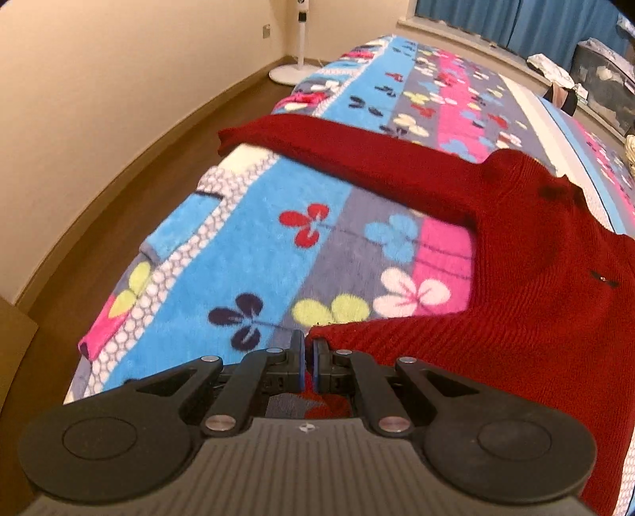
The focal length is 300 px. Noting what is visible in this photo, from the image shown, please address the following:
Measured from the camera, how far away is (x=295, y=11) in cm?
132.6

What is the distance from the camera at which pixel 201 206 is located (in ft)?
1.07

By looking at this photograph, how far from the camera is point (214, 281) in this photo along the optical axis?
0.898 ft

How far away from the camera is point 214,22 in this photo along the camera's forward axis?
101.0 centimetres

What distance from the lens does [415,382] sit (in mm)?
77

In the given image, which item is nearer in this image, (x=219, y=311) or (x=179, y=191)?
(x=219, y=311)

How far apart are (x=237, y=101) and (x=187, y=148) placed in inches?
19.48

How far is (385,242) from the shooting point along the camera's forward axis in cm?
31.8

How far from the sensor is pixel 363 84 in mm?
567

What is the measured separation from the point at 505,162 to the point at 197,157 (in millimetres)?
1170

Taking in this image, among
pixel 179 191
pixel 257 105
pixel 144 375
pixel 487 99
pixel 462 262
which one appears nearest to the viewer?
pixel 144 375

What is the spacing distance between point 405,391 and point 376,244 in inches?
9.71

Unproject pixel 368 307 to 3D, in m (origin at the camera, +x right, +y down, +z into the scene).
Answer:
(0.055, 0.039, 0.271)

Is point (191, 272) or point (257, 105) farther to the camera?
point (257, 105)

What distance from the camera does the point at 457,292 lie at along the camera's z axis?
0.29 meters

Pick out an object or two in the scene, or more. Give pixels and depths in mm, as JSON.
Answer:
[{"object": "dark red knit sweater", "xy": [516, 278], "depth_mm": 284}, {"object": "flowered blanket", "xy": [258, 254], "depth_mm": 295}, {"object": "wooden floor", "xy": [131, 198], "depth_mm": 1020}, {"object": "white standing fan", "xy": [288, 75], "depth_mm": 1616}]

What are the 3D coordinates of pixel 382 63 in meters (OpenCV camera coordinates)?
(0.215, -0.588, 0.693)

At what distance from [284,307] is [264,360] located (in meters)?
0.17
